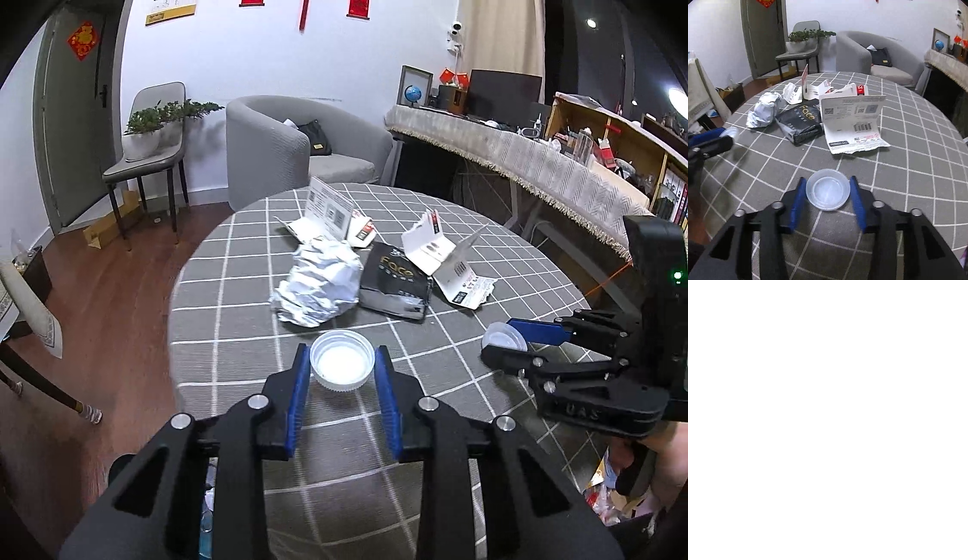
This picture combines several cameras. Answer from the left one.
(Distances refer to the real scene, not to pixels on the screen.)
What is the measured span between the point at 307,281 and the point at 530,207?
49.22 inches

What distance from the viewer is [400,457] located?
0.202 feet

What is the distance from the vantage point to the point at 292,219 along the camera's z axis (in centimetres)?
29.7

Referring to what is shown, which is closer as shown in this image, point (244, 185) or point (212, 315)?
point (212, 315)

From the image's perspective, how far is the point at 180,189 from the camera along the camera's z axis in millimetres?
1333

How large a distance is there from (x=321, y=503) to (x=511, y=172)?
107.7 cm

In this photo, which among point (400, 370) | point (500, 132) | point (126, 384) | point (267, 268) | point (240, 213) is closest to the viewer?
point (400, 370)

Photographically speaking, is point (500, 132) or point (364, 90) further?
point (364, 90)

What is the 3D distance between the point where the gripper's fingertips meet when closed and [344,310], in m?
0.05

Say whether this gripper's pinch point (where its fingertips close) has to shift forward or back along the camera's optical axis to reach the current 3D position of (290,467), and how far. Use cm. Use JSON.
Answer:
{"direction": "back", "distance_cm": 2.6}

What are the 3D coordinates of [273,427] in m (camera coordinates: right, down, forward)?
(-0.021, 0.042, 0.069)

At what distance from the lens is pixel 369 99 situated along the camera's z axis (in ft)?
4.45

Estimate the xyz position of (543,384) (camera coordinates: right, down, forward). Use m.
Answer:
(0.110, 0.054, 0.106)

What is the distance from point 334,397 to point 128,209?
65.99 inches

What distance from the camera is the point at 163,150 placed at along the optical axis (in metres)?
0.99

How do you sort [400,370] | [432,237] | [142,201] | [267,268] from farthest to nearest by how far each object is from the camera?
[142,201] > [432,237] > [267,268] > [400,370]

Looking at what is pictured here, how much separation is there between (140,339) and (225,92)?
4.337 ft

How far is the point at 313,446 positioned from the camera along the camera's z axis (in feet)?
0.38

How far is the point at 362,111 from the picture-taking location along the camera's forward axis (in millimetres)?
1407

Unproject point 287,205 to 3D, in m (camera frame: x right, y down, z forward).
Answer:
(-0.069, -0.103, 0.323)

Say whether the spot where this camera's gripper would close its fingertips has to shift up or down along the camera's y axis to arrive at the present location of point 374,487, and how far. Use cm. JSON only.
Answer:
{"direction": "down", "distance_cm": 6.3}

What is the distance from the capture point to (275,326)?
0.17 meters

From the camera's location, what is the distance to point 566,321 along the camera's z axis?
148 mm

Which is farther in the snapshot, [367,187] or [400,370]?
[367,187]

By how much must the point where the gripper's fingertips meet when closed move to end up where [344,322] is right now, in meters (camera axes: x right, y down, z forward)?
(0.002, -0.009, 0.054)

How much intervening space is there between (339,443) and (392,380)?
5.7cm

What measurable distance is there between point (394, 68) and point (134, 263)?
1841 millimetres
